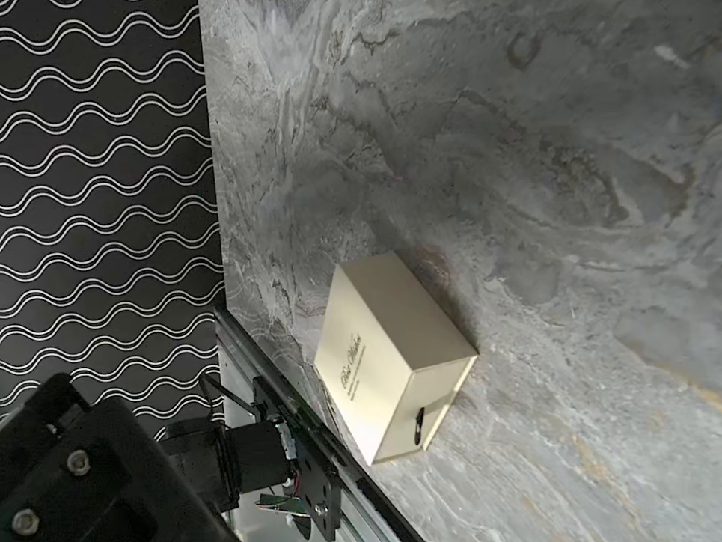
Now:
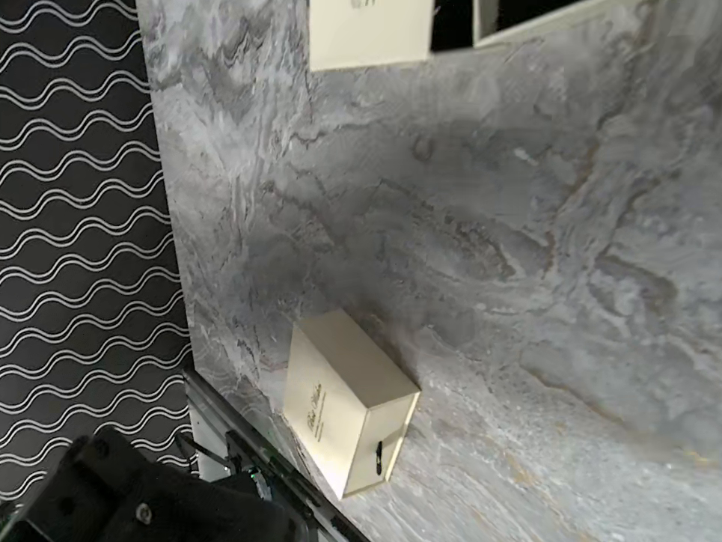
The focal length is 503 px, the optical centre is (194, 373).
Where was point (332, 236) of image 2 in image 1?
[392, 163]
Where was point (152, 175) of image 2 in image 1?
[194, 91]
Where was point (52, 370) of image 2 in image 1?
[79, 299]
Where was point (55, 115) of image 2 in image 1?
[92, 16]
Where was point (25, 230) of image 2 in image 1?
[55, 145]
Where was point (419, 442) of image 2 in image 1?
[468, 413]
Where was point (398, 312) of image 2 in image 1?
[462, 260]
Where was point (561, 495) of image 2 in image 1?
[642, 495]
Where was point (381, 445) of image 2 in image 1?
[423, 411]
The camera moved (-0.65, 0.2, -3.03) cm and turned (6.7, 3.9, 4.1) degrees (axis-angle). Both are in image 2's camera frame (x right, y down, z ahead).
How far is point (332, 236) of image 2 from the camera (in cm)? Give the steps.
Same point in image 1: (392, 163)
Lens distortion: small, but non-square pixels can throw off triangulation
Estimated depth ≈ 32.0 cm
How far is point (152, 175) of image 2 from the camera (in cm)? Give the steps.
Same point in image 1: (194, 91)
Lens distortion: small, but non-square pixels can throw off triangulation
Estimated depth ≈ 71.6 cm
